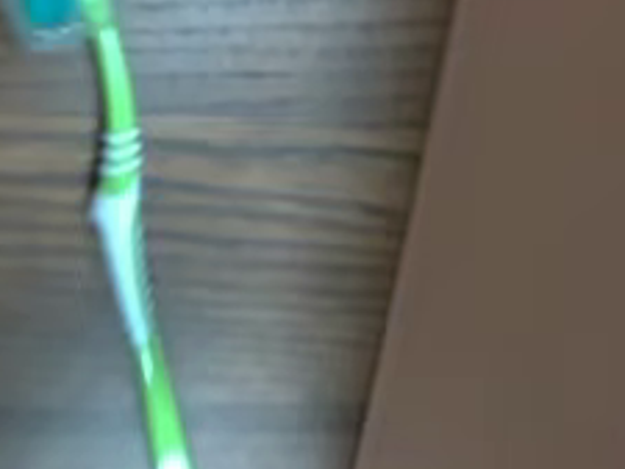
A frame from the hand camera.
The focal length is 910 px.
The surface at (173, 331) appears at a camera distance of 224 mm.
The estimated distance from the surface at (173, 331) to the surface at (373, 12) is 91 mm.
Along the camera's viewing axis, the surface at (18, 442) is 221 mm out.
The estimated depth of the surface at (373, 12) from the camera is 215 mm.
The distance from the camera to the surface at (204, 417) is 233 mm.
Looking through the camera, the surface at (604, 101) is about 161 mm away.
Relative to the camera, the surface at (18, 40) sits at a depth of 195 mm.
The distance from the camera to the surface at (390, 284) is 237 mm.
